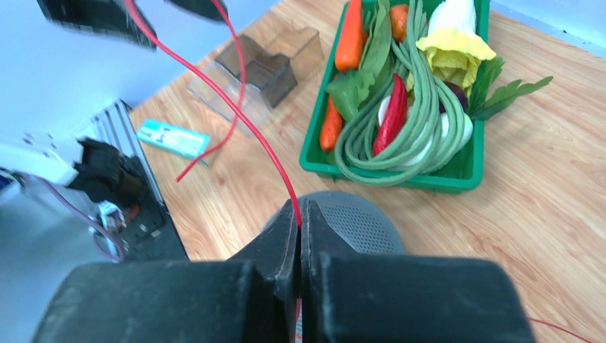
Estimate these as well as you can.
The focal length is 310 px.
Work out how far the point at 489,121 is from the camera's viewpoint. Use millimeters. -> It's roughly 469 mm from the lens.
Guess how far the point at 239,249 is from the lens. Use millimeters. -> 499 mm.
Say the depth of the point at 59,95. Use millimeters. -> I'd estimate 697 mm.
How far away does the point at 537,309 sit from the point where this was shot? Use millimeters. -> 352 mm from the camera.
